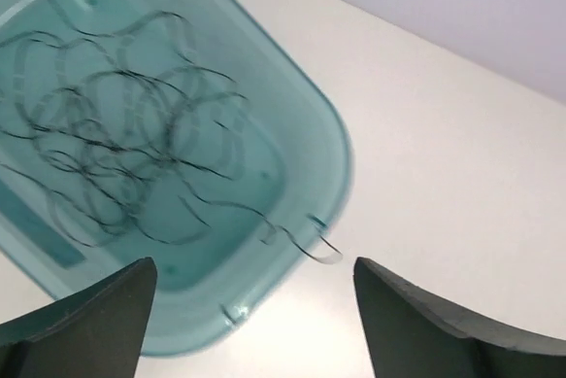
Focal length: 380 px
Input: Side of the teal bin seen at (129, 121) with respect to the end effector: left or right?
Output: Left for the teal bin seen at (129, 121).
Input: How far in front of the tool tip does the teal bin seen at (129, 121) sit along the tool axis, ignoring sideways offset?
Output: 21.6 cm along the approach axis.
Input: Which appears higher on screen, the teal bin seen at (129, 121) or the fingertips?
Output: The teal bin seen at (129, 121) is higher in the image.
